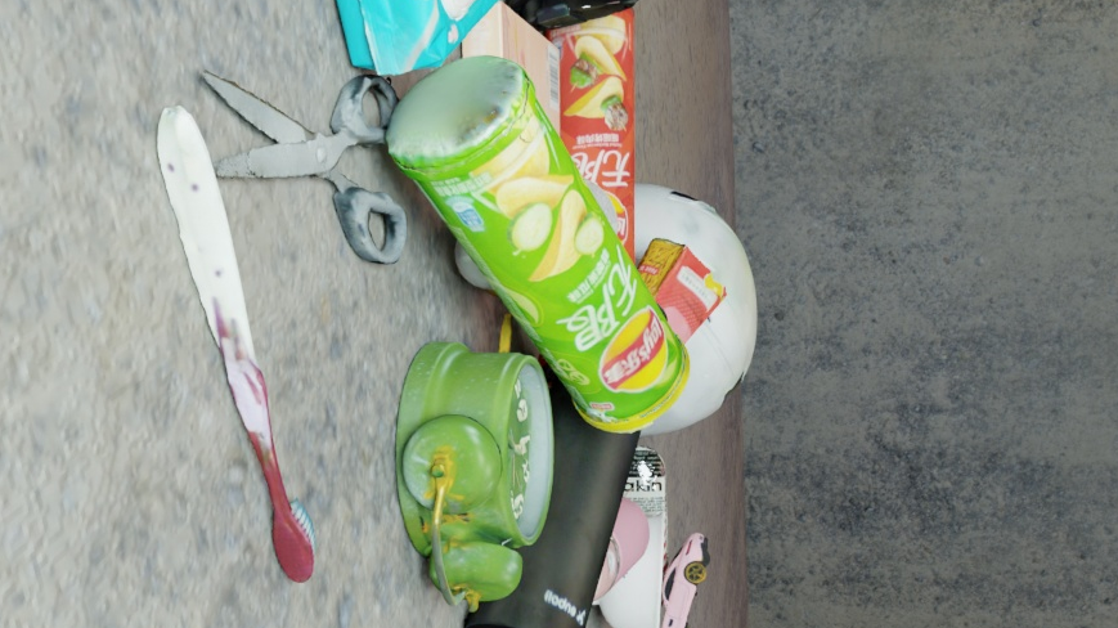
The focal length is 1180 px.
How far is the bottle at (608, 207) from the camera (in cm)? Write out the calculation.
Opposite edges: (459, 274), (630, 207)
True size across the line of sight ≈ 11.2 cm
Apparent size = √((630 - 459)² + (274 - 207)²) = 184 px
Depth = focal length × true size / apparent size = 1180 × 11.2 / 184 = 71.8 cm
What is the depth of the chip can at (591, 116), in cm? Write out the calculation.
Opposite edges: (626, 9), (633, 252)
True size across the line of sight ≈ 18.2 cm
Apparent size = √((633 - 626)² + (252 - 9)²) = 243 px
Depth = focal length × true size / apparent size = 1180 × 18.2 / 243 = 88.4 cm
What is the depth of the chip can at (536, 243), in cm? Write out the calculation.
Opposite edges: (432, 75), (660, 417)
True size across the line of sight ≈ 20.6 cm
Apparent size = √((660 - 432)² + (417 - 75)²) = 411 px
Depth = focal length × true size / apparent size = 1180 × 20.6 / 411 = 59.1 cm
